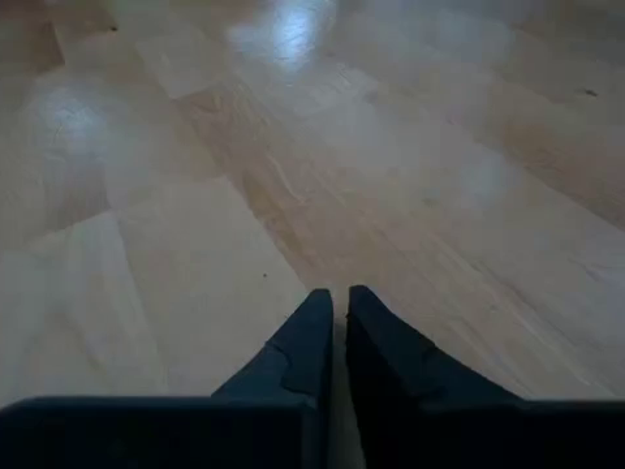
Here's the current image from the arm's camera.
<question>Compare the depth of the surface at column 578, row 392 and the surface at column 137, row 39; which is closer to the camera? Reply in plain English.</question>
<answer>The surface at column 578, row 392 is nearer the lens.</answer>
<question>How much deeper does the surface at column 77, row 67 sit in the image than the surface at column 578, row 201 in inches? Reply in plain English.</question>
<answer>The surface at column 77, row 67 is 4.8 inches farther back.</answer>
<question>Figure out whether the surface at column 572, row 282 or the surface at column 215, row 158 is nearer the camera. Reply in plain English.</question>
<answer>The surface at column 572, row 282 is in front.</answer>
